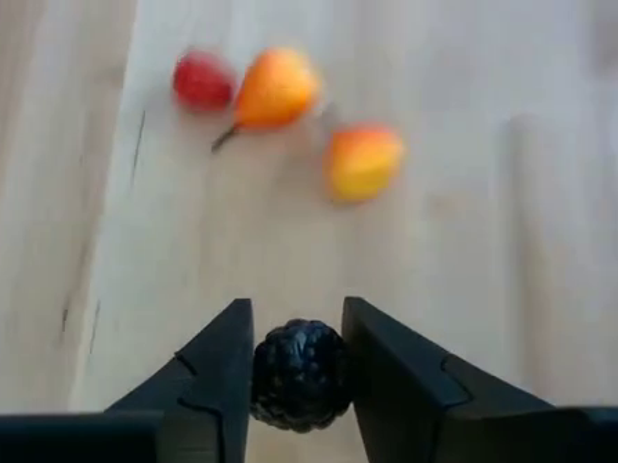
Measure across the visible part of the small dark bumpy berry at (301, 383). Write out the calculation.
True size ≈ 2.4 cm
Endpoints: (301, 319), (301, 433)
Apparent size = 433 - 319 = 114 px
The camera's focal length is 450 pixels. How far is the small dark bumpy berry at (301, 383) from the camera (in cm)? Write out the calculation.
Depth = focal length * true size / apparent size = 450 * 2.4 / 114 = 9.5 cm
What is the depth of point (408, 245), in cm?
19.4
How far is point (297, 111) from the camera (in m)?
0.190
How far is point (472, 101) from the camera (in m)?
0.214
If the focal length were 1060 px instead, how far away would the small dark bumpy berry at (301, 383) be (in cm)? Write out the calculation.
Depth = focal length * true size / apparent size = 1060 * 2.4 / 114 = 22.3 cm
